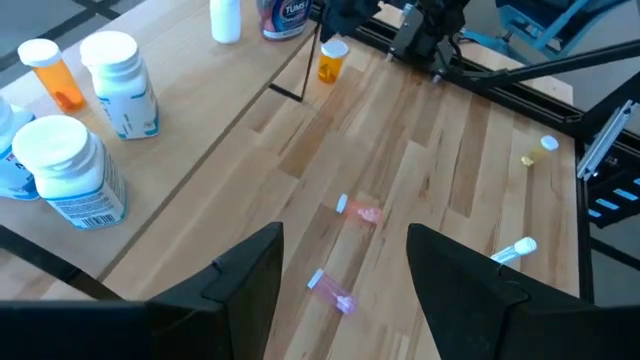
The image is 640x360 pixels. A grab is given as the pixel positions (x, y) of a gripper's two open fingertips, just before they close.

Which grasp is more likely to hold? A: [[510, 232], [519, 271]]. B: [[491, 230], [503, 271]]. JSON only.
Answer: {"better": "A", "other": "misses"}

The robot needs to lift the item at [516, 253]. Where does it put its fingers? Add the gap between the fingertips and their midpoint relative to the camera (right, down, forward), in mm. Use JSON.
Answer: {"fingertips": [[505, 238], [522, 263]], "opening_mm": 39, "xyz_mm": [268, 95, 448]}

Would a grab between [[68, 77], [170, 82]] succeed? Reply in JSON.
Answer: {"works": true}

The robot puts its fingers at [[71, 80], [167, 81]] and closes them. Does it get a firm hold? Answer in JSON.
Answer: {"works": true}

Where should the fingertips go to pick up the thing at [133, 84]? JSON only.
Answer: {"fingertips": [[79, 89], [161, 71]]}

